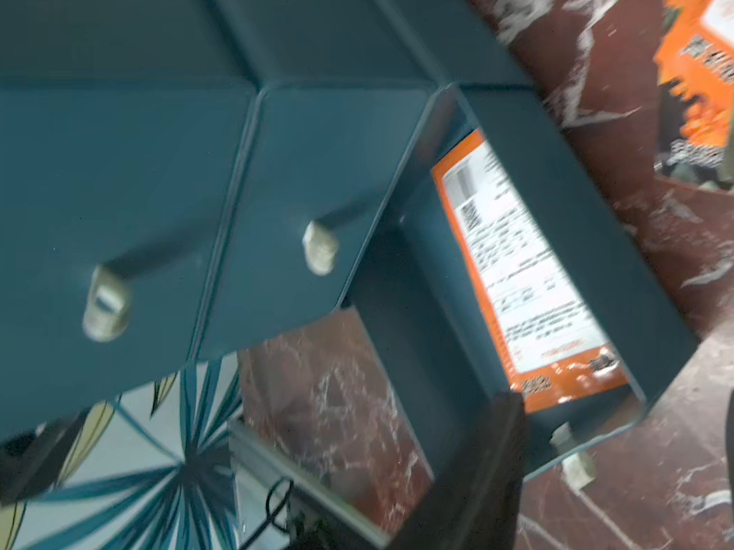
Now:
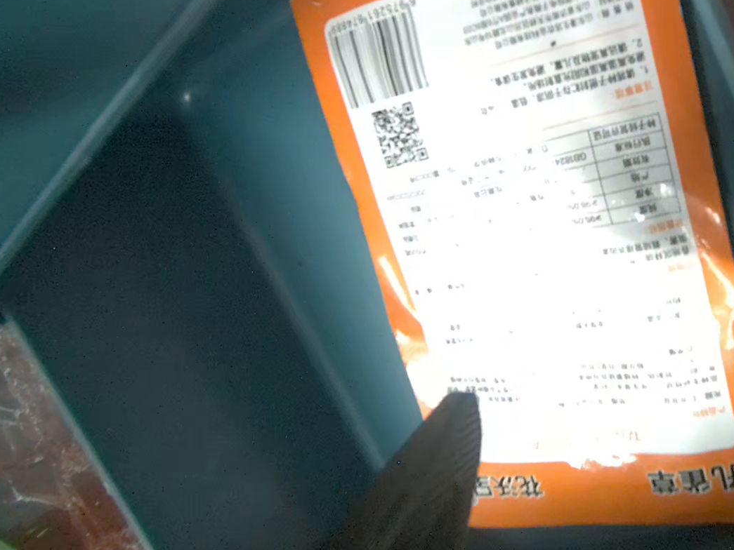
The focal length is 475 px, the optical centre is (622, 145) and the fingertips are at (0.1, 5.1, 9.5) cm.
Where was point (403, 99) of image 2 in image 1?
[470, 200]
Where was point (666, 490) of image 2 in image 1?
[591, 372]
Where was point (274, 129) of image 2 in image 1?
[429, 230]
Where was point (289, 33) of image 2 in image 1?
[431, 183]
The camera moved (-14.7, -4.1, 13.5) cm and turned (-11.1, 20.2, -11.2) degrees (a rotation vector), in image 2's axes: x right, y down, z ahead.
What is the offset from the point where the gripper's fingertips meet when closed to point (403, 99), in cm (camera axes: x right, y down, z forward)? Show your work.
In image 1: (470, 200)
Lens distortion: small
Corrected for the turn = (470, 200) rotated by (11.1, -20.2, 11.2) degrees = (251, 53)
Shift in x = 251 - 403 = -152 px
Pixels from centre = 251 - 622 = -371 px
Depth = (focal length * move right - pixels from centre * move ahead) / shift = (475 * (-14.7) - (-371) * 13.5) / (-152) = (-6982.5 - (-5008.5)) / (-152) = -1974 / (-152) = 13.0 cm
Right of the camera = (x - centre x) * depth / focal length = (403 - 622) * 13.0 / 475 = -6.0 cm
Down from the camera = (y - centre y) * depth / focal length = (99 - 145) * 13.0 / 475 = -1.3 cm
Offset = (right, down, depth) - fingertips = (-6.0, -1.3, 13.0) - (0.1, 5.1, 9.5) = (-6.1, -6.4, 3.5) cm
Between the fingers? no
